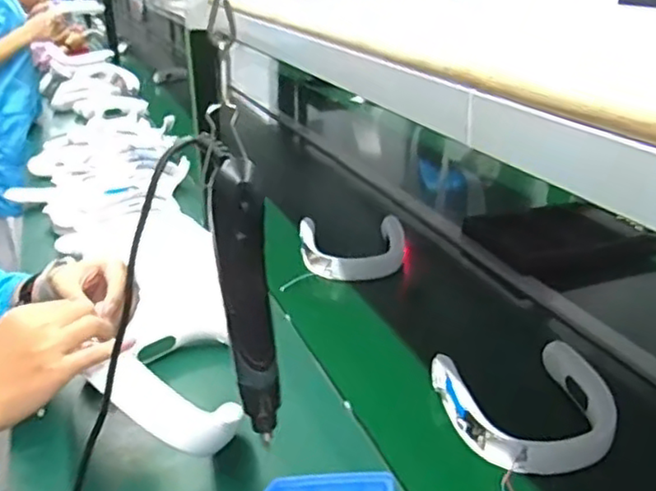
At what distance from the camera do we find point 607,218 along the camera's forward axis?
4.707 feet

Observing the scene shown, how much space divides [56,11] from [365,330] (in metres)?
1.852

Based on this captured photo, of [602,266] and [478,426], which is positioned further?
[602,266]

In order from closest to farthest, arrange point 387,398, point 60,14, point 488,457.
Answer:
point 488,457, point 387,398, point 60,14

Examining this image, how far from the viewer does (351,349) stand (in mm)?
1176

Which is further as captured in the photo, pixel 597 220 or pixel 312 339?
pixel 597 220

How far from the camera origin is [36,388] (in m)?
0.569

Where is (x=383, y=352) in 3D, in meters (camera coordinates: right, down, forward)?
(0.101, 0.192, 1.172)

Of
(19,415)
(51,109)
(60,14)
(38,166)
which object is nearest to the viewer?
(19,415)

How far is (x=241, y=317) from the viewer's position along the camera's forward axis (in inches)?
18.68

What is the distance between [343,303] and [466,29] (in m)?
0.687

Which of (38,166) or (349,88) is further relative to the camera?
(349,88)

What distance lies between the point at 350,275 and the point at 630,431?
57.1cm

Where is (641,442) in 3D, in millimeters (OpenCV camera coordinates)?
(545, 342, 1118)

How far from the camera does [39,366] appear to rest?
0.566 metres

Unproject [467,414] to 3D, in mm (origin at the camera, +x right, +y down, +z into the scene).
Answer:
(172, 208, 798)

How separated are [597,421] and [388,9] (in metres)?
1.037

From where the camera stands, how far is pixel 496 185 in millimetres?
2297

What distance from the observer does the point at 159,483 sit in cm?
73.7

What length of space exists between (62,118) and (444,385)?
7.255ft

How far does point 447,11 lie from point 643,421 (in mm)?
961

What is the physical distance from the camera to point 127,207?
137.7 cm

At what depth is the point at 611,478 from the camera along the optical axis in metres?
1.146
